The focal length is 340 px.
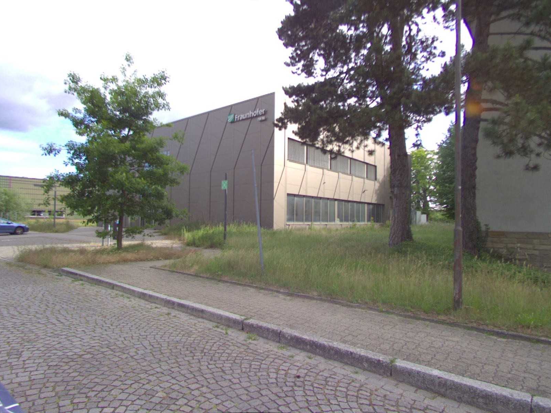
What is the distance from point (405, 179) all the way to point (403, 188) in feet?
1.21

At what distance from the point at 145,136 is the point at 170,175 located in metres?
1.91

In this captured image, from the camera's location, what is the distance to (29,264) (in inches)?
442

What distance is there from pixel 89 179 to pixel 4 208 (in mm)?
68252

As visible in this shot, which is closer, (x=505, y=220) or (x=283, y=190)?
(x=505, y=220)

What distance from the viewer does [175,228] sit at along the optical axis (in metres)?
25.8

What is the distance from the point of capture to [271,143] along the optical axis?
2412 cm

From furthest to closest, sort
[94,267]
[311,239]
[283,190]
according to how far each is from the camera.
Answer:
[283,190]
[311,239]
[94,267]

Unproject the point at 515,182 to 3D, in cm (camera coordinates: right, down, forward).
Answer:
(1038, -103, 1551)

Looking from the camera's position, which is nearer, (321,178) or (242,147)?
(242,147)

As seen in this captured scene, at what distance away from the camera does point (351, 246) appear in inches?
601

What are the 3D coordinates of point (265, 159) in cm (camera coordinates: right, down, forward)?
(-75, -327, 2432)

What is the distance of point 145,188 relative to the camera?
11.4m

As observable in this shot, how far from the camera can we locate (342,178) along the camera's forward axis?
32.0m

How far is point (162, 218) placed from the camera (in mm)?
12554

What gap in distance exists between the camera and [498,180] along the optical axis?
52.1 ft

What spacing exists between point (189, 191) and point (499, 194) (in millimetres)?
22237

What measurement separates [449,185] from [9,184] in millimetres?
90172

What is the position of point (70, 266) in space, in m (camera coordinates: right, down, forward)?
(-5.87, 1.68, 9.50)

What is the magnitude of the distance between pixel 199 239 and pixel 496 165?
14.3 meters

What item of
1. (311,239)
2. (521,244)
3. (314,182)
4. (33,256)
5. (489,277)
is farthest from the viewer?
(314,182)

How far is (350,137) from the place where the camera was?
34.1 ft

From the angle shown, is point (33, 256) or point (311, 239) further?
point (311, 239)
